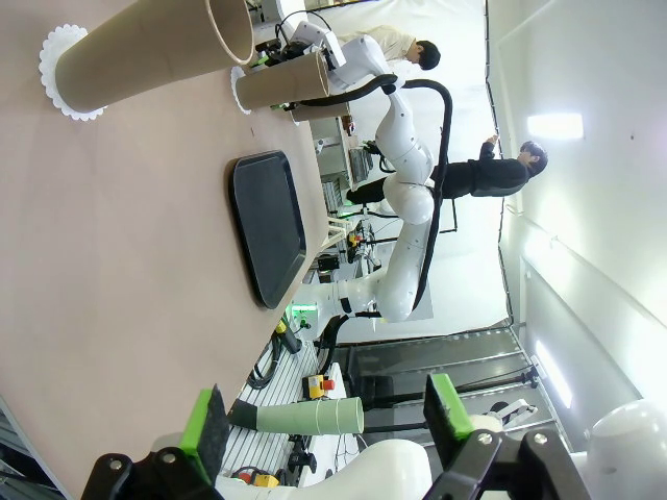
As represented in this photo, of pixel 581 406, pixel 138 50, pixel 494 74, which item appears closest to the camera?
pixel 138 50

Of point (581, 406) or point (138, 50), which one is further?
point (581, 406)

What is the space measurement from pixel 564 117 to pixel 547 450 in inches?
111.54

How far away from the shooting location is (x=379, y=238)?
2.978m

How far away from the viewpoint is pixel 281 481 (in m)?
0.848

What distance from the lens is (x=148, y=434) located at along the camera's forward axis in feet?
0.959

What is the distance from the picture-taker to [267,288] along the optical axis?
67.5 centimetres

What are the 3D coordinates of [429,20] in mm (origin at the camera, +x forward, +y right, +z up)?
(2512, 817, 1884)

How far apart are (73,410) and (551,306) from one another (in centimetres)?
348.8

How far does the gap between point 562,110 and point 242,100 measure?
8.146 feet

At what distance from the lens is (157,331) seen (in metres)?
0.344

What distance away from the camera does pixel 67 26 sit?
0.747ft

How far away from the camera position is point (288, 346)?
1067 millimetres

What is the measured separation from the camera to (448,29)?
2541mm

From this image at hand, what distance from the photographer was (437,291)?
11.329 feet

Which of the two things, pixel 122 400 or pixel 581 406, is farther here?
pixel 581 406

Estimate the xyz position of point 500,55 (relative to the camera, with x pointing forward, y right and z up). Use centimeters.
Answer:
(271.5, 150.8, 175.4)

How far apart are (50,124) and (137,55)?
0.298ft

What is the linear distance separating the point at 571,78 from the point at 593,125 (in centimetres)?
37.1

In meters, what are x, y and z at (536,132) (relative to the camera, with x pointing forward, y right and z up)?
(2.606, 1.681, 1.006)

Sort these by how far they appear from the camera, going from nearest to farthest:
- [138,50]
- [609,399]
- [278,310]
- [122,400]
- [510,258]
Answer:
[138,50]
[122,400]
[278,310]
[609,399]
[510,258]

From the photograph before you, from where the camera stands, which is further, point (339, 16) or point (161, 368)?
point (339, 16)

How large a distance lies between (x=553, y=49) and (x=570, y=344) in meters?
2.276
